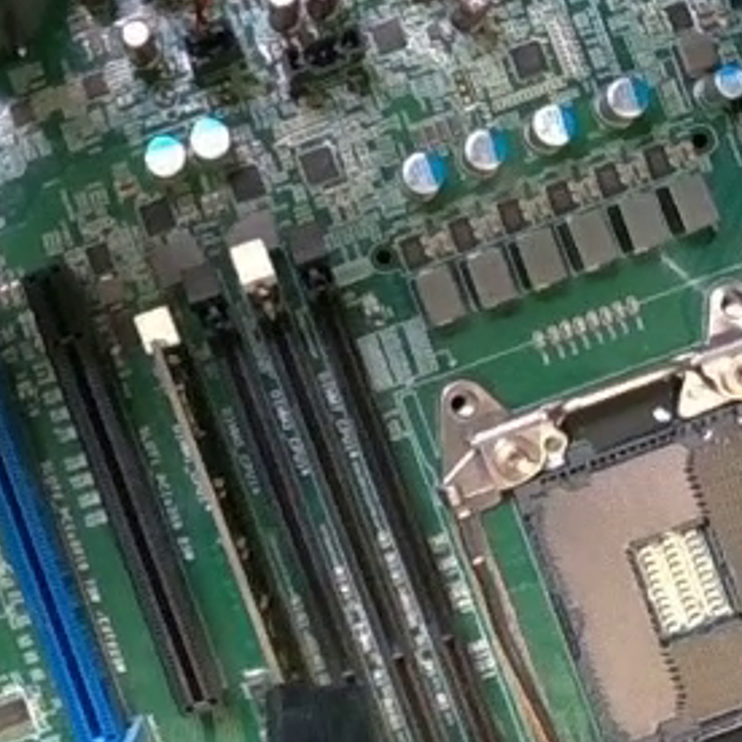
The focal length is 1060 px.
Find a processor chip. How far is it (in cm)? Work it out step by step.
Position in the image: (673, 541)
Opposite edges: (636, 448), (736, 727)
Span in the image = √((736 − 636)² + (727 − 448)²) = 296 px
Actual span ≈ 5.7 cm
Depth = focal length × actual span ÷ span in the image = 1060 × 5.7 ÷ 296 = 20.4 cm
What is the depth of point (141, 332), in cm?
19.0
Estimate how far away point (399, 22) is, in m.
0.210
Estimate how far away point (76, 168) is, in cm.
21.2
